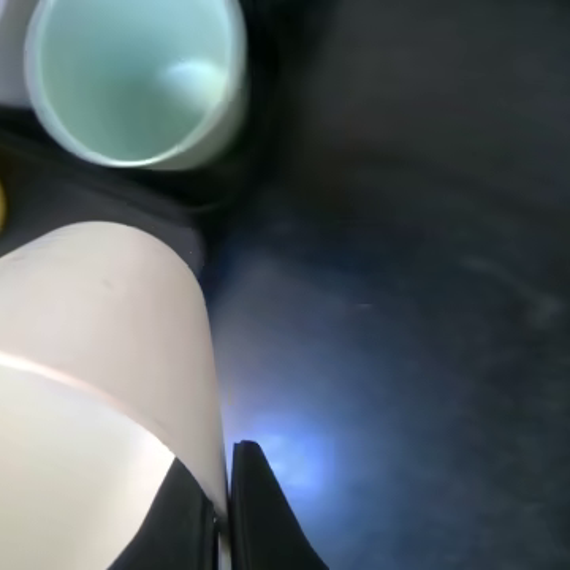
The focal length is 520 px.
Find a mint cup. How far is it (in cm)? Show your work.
Position in the image: (130, 41)
Edge pixels: (29, 84), (244, 84)
Size in the image = 244 - 29 = 215 px
True size ≈ 7.4 cm
Distance = focal length × true size / size in the image = 520 × 7.4 / 215 = 17.9 cm
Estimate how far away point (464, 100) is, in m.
0.232
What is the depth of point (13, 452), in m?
0.118
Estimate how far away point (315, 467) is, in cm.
25.6
